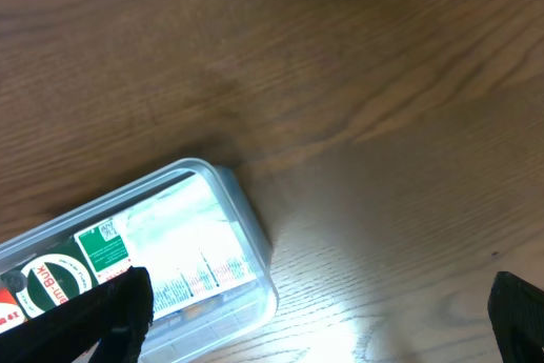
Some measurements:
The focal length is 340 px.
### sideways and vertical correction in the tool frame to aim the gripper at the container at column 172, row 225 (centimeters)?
left: 12.0 centimetres and down: 8.1 centimetres

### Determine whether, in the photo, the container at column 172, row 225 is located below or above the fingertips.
above

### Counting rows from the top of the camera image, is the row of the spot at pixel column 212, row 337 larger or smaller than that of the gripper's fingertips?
larger

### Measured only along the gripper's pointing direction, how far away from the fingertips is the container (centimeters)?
15.8 centimetres

